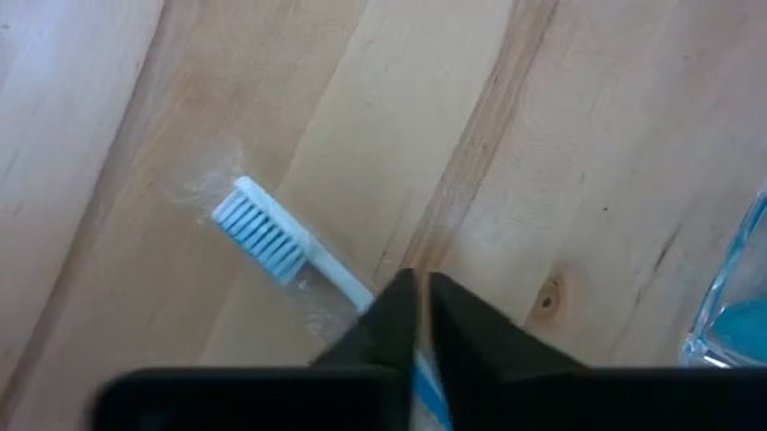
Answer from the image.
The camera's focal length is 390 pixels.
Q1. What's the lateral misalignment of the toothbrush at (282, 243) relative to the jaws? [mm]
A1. Looks like 37 millimetres to the left.

